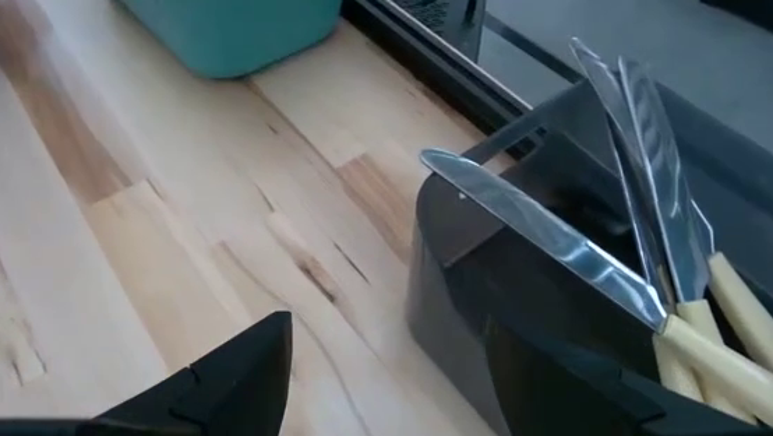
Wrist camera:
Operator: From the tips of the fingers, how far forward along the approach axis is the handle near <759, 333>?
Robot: Approximately 6.0 centimetres.
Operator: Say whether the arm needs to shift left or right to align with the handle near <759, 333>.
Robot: Easy: right.
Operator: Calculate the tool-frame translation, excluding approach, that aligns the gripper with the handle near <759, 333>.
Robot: The gripper should go 15.2 centimetres right and 3.7 centimetres down.
